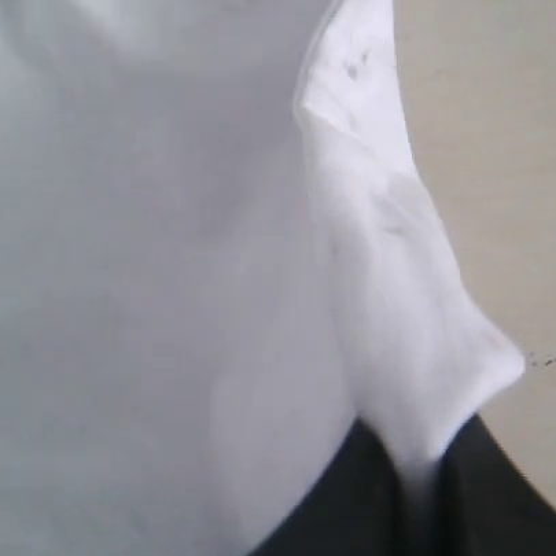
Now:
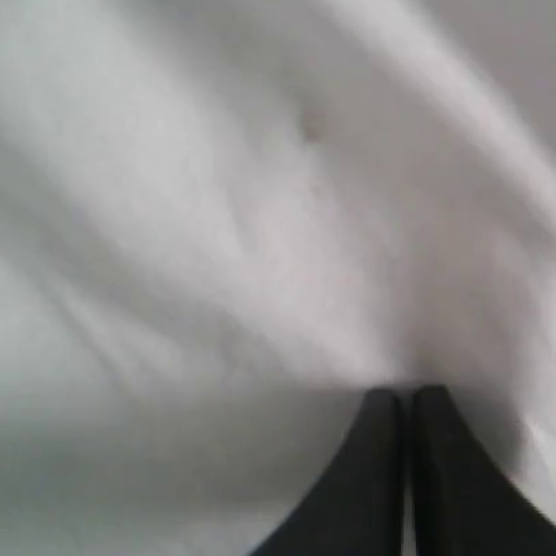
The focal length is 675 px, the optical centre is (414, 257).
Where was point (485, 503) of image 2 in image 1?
on the gripper
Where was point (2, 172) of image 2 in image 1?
[273, 121]
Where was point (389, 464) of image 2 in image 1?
on the gripper
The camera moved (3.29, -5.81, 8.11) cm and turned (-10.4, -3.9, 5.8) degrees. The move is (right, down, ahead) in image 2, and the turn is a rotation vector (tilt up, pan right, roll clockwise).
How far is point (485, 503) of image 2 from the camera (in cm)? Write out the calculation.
Same point in image 1: it moves with the camera, so can't triangulate
Depth by eye ≈ 8.1 cm
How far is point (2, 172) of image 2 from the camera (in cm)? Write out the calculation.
Same point in image 1: (273, 121)
Lens distortion: small
Without the rotation = (273, 121) rotated by (10.4, 3.9, -5.8) degrees = (294, 4)
Shift in x = 294 − 2 = 292 px
Pixels from centre = 294 − 414 = -120 px
Depth = (focal length × move right − pixels from centre × move ahead) ÷ shift = (675 × 3.29 − (-120) × 8.11) ÷ 292 = (2220.75 − (-973.2)) ÷ 292 = 3193.95 ÷ 292 = 10.9 cm
